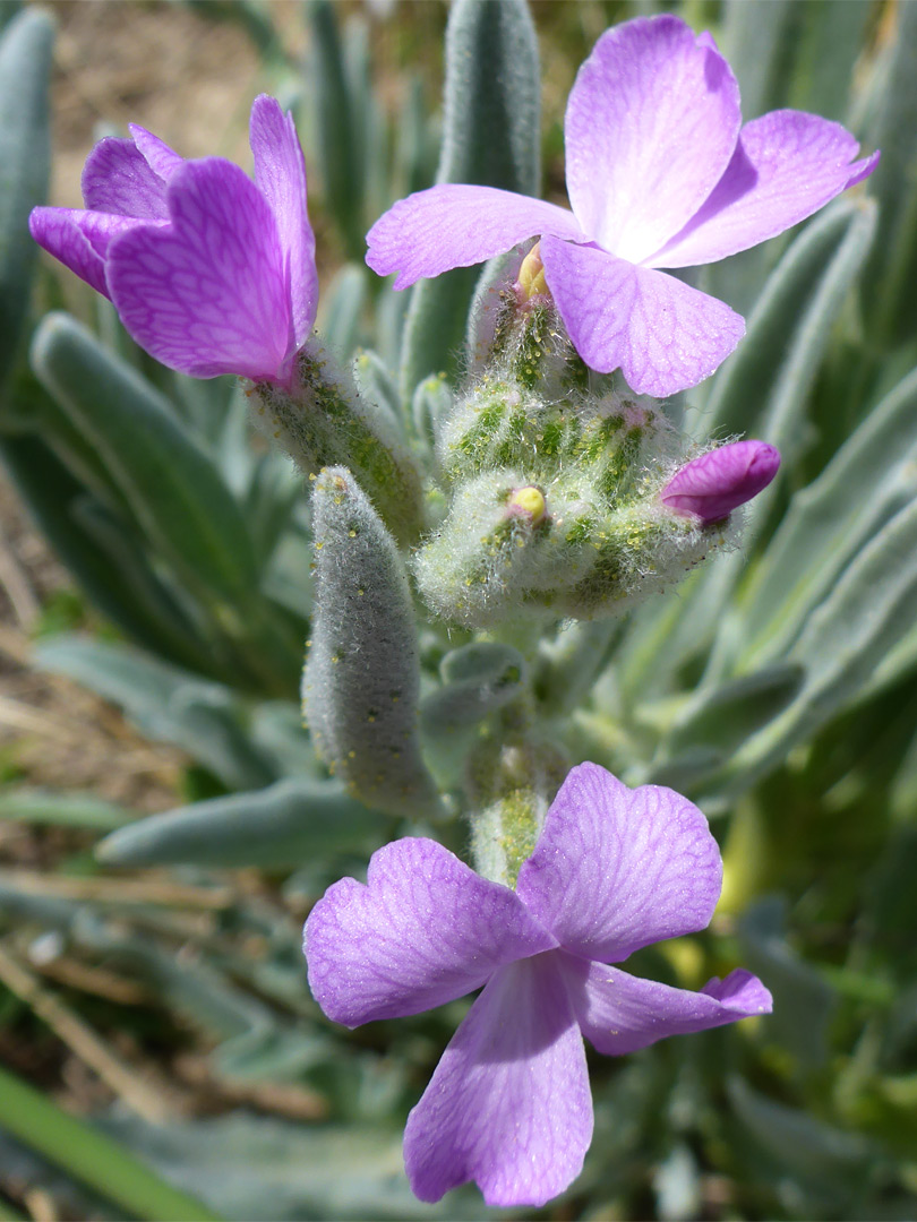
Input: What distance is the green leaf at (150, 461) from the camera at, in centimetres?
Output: About 13.4 centimetres.
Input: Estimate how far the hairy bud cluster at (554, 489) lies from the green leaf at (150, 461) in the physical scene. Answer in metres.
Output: About 0.048 metres.
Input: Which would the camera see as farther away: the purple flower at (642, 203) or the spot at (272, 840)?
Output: The spot at (272, 840).
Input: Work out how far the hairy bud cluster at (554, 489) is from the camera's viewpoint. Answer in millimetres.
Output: About 98 millimetres.
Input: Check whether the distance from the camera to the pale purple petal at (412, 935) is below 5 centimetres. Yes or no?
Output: No.
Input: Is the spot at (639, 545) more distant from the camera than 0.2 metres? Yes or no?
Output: No.
